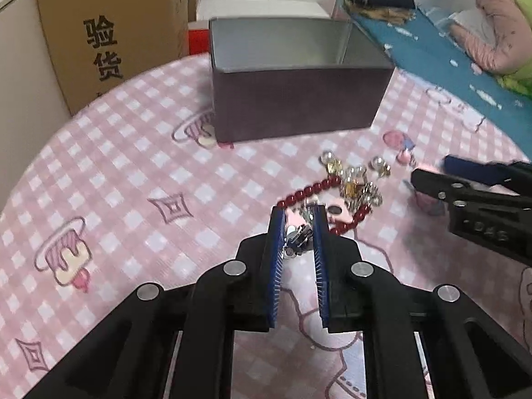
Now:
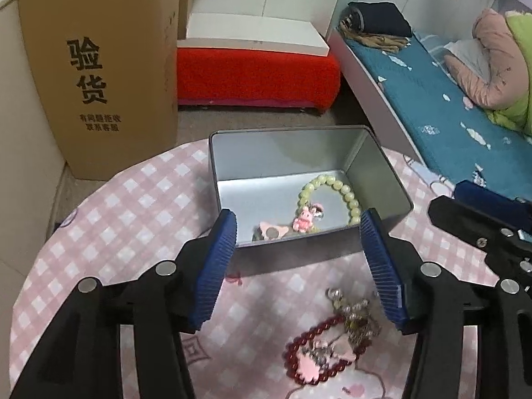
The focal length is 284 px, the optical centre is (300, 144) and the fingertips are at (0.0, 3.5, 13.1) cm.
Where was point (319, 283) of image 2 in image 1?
[312, 150]
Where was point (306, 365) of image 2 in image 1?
[296, 225]
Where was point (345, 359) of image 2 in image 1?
[342, 221]
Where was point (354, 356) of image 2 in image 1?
[352, 220]
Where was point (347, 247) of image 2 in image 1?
[341, 124]
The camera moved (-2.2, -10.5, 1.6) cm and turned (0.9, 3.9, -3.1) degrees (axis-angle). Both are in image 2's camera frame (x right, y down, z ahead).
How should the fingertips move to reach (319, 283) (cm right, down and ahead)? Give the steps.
Same point in image 1: (312, 150)
Lens distortion: too large to triangulate
Depth by eye ≈ 21.3 cm
Right of the camera ≈ 1.5 cm
Down from the camera ≈ 11.4 cm
Offset = (right, down, depth) − fingertips = (1.5, 11.4, 21.3) − (0.0, 3.5, 13.1) = (1.5, 7.9, 8.2) cm
Would closing now pinch that exact spot? no
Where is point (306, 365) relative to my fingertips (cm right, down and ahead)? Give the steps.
Same point in image 1: (296, 225)
Lens distortion: too large to triangulate
Depth by eye ≈ 15.5 cm
Right of the camera ≈ 0.4 cm
Down from the camera ≈ 15.7 cm
Offset = (right, down, depth) − fingertips = (0.4, 15.7, 15.5) − (0.0, 3.5, 13.1) = (0.4, 12.2, 2.4) cm
Would closing now pinch that exact spot? no
